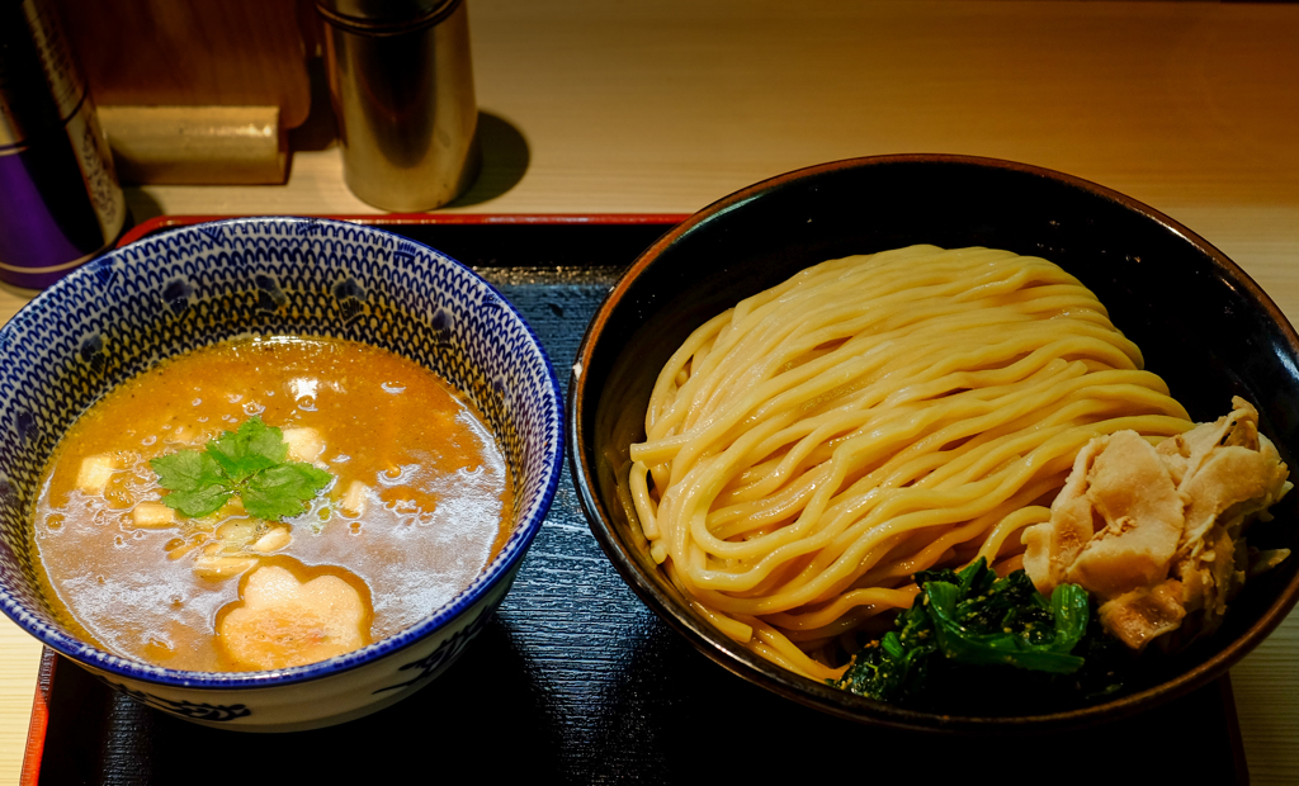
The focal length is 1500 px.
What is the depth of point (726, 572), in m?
0.408
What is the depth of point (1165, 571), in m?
0.381
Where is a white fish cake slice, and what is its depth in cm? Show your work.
Pixel: (292, 620)
Endpoints: (217, 629), (368, 614)
Span in the image = √((368 - 217)² + (629 - 614)²) = 152 px
True span ≈ 4.0 cm
Depth = focal length · true span / span in the image = 1500 · 4.0 / 152 = 39.5 cm
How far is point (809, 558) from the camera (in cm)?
41.7
